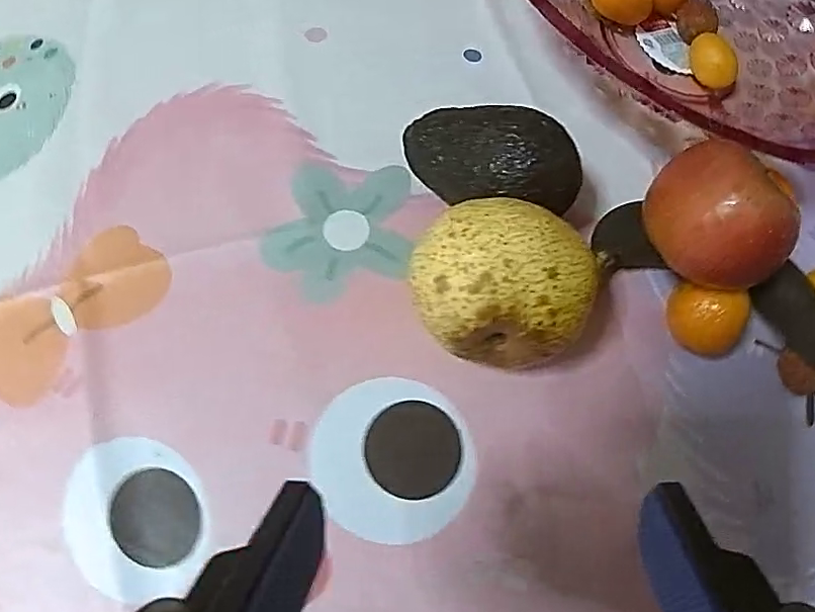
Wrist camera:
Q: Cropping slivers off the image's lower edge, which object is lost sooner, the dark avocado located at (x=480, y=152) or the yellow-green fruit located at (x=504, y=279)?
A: The yellow-green fruit
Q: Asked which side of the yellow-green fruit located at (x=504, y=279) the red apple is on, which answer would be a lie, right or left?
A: Left
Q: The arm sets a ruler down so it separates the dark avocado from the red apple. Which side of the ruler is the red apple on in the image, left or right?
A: Right
